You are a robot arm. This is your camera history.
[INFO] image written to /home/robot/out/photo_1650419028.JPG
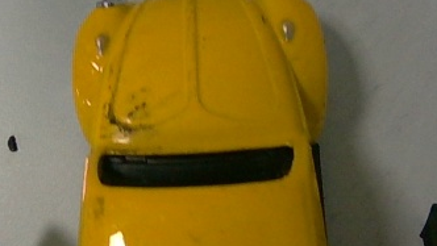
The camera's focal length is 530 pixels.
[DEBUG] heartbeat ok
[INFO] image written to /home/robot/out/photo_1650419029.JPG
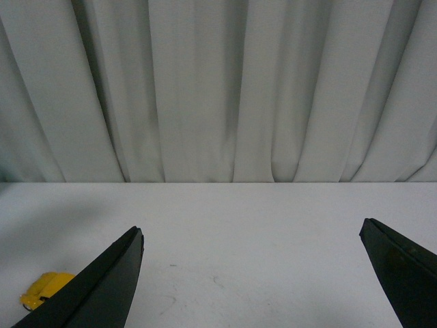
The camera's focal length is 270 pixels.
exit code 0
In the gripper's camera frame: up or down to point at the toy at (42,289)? down
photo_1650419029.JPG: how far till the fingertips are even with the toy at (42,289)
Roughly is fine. about 14 centimeters
